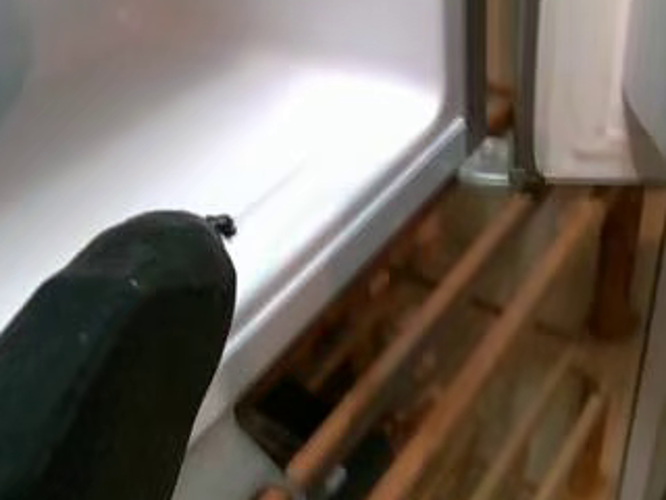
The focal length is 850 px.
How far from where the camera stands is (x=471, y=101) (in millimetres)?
364

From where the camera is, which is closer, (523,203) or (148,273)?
(148,273)

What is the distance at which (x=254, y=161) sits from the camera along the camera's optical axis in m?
0.350

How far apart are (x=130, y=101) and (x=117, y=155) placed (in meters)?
0.043

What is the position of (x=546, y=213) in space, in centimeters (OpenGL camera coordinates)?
(9.4, 1.6, -36.2)

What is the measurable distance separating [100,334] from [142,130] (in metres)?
0.318

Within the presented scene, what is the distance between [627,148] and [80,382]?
0.298 metres

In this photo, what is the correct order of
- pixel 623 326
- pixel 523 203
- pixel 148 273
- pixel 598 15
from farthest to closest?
pixel 623 326 > pixel 523 203 > pixel 598 15 > pixel 148 273

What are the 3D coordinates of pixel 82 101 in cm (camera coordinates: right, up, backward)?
(-11.4, 6.9, -39.8)

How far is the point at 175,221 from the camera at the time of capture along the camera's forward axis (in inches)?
3.65

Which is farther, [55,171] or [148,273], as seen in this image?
[55,171]

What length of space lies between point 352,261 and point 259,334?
0.054m

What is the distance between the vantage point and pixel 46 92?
407 mm

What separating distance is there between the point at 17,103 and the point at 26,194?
0.240 ft

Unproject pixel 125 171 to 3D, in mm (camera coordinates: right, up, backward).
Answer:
(-83, 32, -354)

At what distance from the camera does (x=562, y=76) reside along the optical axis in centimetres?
32.1

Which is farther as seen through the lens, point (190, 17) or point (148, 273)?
point (190, 17)

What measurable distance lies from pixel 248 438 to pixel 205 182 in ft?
0.351

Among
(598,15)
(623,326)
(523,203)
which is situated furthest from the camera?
(623,326)

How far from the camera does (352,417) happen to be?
284 mm

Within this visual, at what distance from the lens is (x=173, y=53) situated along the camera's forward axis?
1.373 ft

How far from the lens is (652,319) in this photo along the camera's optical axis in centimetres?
54.8

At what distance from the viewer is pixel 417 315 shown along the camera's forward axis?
0.324 m
